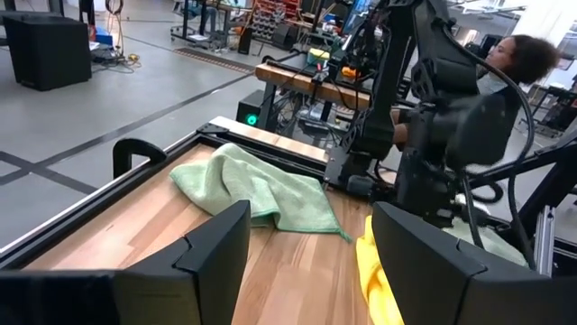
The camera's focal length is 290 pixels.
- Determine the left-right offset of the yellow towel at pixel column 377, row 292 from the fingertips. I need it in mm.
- Right by 107 mm.
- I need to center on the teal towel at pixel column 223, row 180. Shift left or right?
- Left.
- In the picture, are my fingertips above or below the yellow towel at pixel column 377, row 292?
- Above.
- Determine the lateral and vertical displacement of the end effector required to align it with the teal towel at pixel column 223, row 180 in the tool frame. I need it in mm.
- Left by 125 mm; down by 137 mm.
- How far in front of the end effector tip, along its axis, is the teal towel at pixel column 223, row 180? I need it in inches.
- 14.1 in.
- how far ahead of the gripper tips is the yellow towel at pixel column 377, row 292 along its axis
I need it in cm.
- 21.7 cm.
